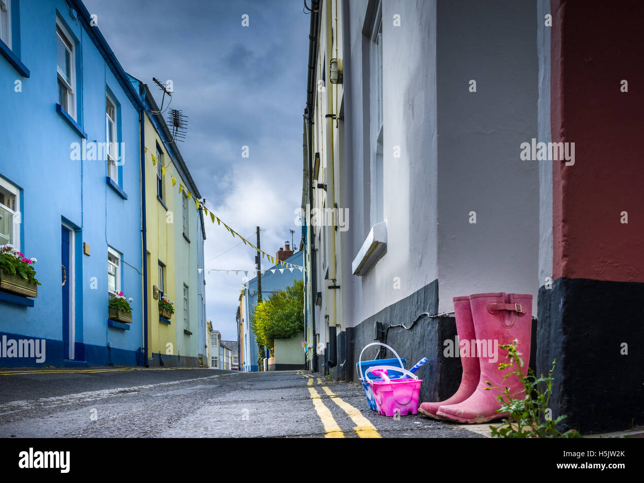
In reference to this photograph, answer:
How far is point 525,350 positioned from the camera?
114 inches

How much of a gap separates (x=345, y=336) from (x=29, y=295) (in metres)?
4.01

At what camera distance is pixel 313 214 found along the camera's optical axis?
17.1 meters

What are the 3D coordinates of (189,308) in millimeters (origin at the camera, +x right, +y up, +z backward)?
(-4624, -2356, -19982)

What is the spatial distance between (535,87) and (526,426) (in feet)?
6.83

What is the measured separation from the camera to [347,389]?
597 centimetres

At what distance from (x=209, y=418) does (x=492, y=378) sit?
171 cm

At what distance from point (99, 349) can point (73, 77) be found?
458 cm

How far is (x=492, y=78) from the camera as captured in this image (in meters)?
3.47

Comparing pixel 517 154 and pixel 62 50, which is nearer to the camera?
pixel 517 154

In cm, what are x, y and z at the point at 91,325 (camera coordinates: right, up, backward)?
(-385, -140, -957)

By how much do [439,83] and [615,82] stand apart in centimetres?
131

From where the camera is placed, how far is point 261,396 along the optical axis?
17.9 ft

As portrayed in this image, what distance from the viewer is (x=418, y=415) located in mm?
3256

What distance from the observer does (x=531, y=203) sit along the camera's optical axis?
3.38 meters

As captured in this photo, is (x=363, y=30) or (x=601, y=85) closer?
(x=601, y=85)

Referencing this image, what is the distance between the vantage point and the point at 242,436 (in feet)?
8.57

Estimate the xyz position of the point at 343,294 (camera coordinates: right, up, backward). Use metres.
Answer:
(0.31, -0.77, -8.37)

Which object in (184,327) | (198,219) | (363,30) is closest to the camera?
(363,30)

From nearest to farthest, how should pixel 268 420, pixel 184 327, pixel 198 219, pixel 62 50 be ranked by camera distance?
pixel 268 420
pixel 62 50
pixel 184 327
pixel 198 219

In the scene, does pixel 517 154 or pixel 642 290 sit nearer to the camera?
pixel 642 290

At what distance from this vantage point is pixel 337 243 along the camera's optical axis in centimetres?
913

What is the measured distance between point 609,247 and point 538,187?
1.24 meters
